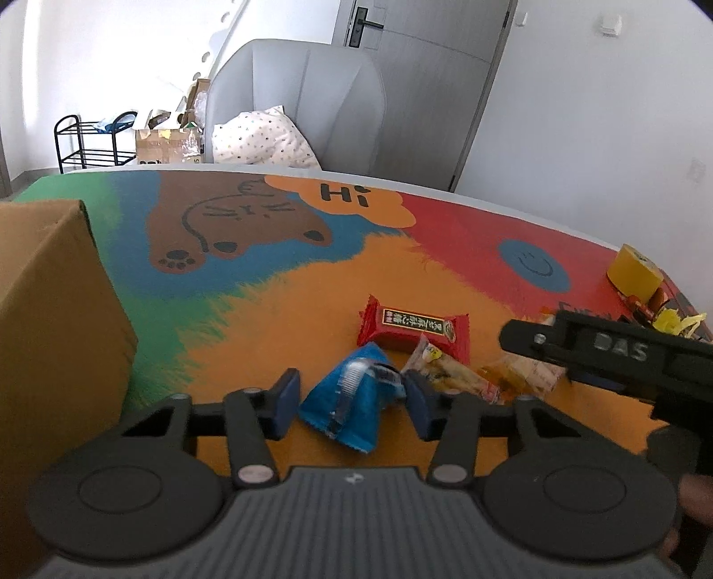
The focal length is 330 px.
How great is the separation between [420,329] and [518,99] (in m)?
1.60

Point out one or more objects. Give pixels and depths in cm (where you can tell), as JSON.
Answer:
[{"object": "red bar", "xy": [415, 330], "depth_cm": 19.2}, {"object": "cardboard box", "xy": [49, 312]}, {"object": "blue packet", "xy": [352, 410], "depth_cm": 13.6}, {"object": "table", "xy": [276, 321], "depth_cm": 20.2}]

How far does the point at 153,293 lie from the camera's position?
7.70 inches

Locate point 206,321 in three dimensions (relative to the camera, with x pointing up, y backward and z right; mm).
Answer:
(-14, -190, -90)

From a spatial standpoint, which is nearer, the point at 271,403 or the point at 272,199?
the point at 271,403

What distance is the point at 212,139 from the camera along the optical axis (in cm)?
68.8

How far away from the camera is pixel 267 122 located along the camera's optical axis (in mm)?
718

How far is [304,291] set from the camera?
0.741 ft

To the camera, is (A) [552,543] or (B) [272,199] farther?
(B) [272,199]

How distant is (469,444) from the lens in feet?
0.23

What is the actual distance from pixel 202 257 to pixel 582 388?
31.0 cm

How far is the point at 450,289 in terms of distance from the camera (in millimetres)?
261

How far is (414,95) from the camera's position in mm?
1538

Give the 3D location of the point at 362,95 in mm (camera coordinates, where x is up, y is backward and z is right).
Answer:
(529, -751, 25)

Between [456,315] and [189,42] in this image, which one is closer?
[456,315]

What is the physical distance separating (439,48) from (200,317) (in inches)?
72.47

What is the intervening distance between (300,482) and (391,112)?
1.89 meters

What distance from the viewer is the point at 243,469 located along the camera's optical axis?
6.1cm
